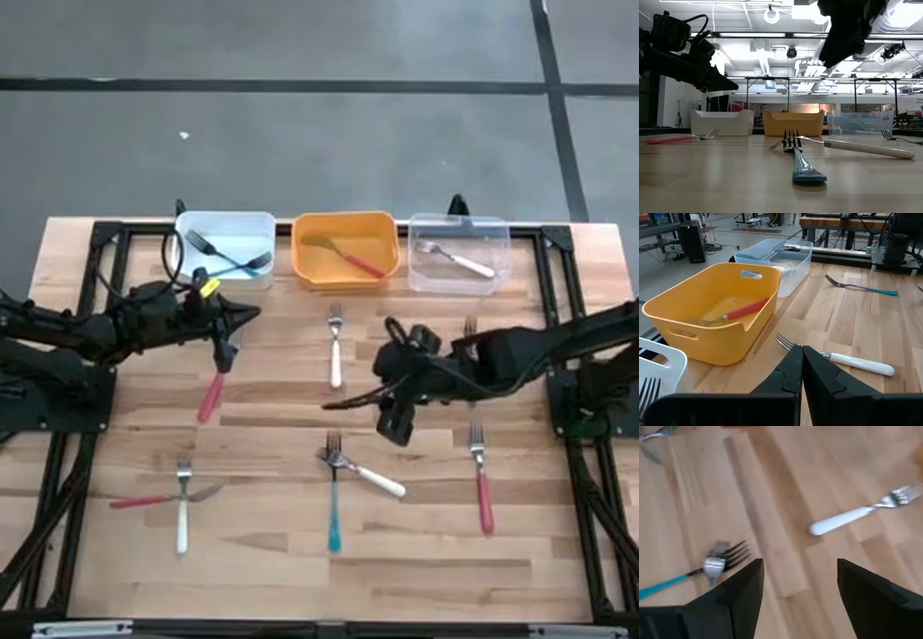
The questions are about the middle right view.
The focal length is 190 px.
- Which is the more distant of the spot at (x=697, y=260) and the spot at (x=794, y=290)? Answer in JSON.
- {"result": "spot at (x=697, y=260)"}
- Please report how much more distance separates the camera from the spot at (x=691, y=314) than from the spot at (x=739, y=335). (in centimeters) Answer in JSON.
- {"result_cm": 9.4}
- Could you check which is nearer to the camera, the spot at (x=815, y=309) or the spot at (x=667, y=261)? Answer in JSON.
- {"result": "spot at (x=815, y=309)"}
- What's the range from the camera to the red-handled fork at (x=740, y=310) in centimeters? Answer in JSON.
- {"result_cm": 35.5}
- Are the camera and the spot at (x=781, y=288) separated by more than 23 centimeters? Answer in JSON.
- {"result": true}
